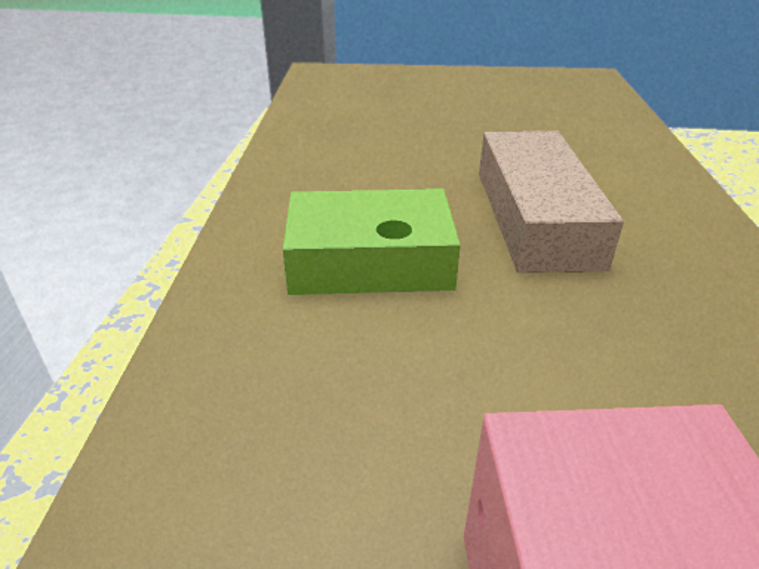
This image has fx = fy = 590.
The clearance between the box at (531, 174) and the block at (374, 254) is 32 millimetres.
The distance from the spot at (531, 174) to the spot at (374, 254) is 104 millimetres.
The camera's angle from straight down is 53 degrees.
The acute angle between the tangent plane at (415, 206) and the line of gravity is 90 degrees.
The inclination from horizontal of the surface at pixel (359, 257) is 90 degrees.
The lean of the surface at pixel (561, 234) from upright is 0 degrees.
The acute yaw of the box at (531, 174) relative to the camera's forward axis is 3 degrees.
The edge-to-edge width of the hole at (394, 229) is 17 millimetres.
